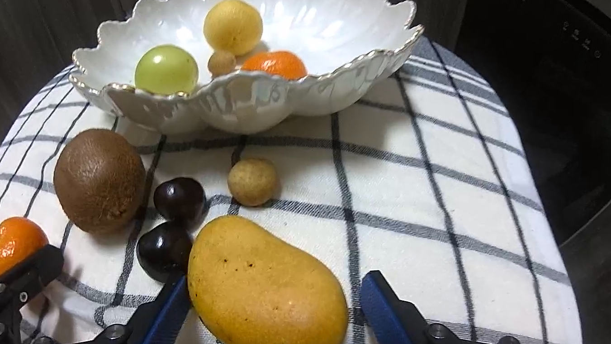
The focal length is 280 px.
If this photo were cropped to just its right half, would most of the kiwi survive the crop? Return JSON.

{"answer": "no"}

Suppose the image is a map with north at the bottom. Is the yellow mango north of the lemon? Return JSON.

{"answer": "yes"}

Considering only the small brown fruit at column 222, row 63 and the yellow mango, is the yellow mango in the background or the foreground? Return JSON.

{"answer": "the foreground"}

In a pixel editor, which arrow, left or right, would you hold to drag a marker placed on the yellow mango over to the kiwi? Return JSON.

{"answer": "left"}

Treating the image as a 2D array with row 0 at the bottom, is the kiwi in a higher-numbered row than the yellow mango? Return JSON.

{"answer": "yes"}

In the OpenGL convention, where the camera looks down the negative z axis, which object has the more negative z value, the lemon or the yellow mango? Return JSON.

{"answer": "the lemon"}

